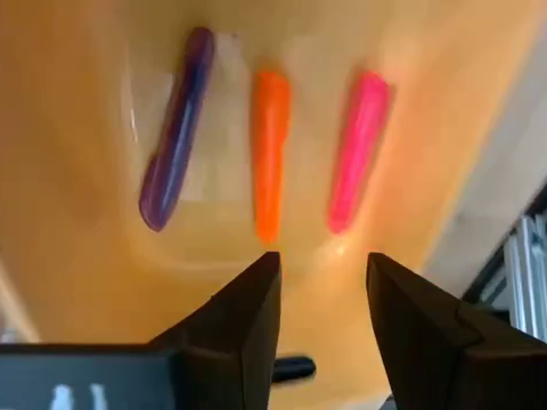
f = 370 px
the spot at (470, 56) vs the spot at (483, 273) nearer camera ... The spot at (470, 56).
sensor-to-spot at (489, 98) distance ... 11 cm.
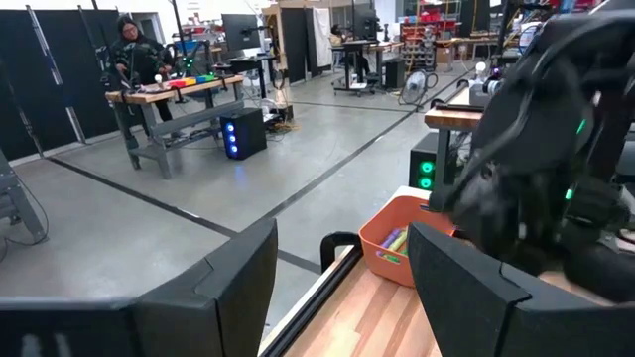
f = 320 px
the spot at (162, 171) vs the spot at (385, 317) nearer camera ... The spot at (385, 317).
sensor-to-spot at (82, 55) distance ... 435 cm.
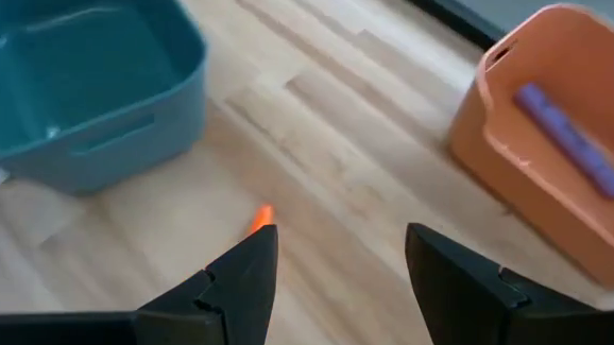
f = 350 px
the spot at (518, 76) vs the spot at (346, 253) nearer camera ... The spot at (346, 253).
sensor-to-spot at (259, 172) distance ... 27 cm.
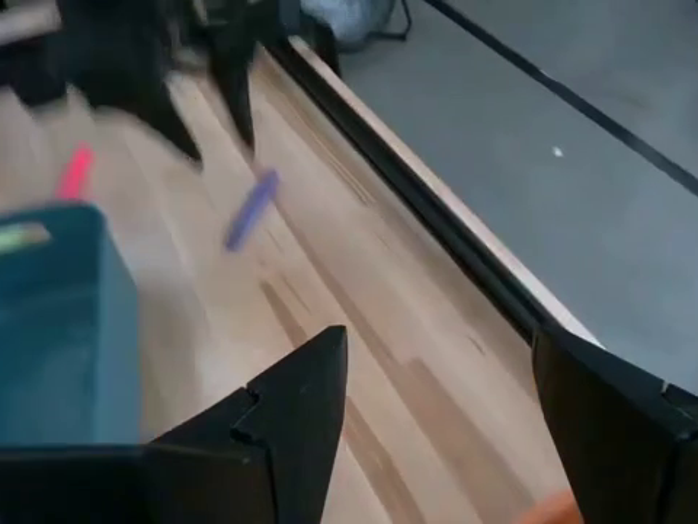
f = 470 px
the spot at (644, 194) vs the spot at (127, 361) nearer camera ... The spot at (127, 361).
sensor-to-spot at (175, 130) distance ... 37 cm.
